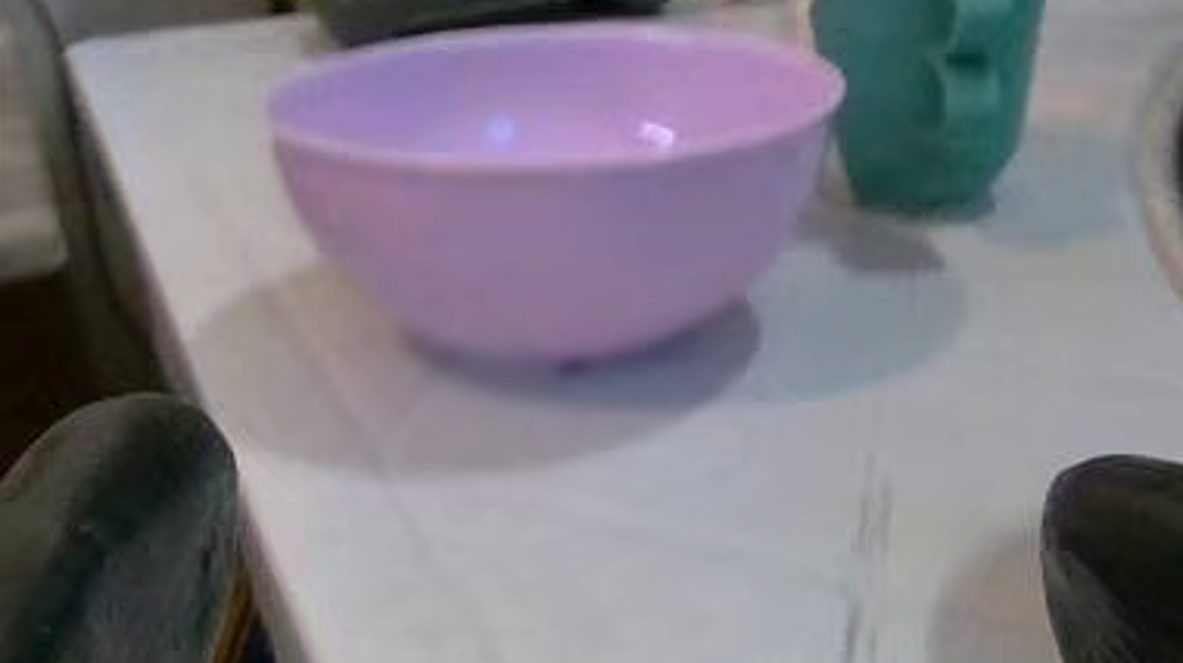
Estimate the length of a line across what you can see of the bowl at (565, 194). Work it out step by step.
Physical span ≈ 11.9 cm
Edges: (292, 210), (818, 180)
Apparent span = √((818 − 292)² + (210 − 180)²) = 527 px
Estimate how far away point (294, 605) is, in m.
0.233
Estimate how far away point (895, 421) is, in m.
0.284
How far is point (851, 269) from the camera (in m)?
0.360
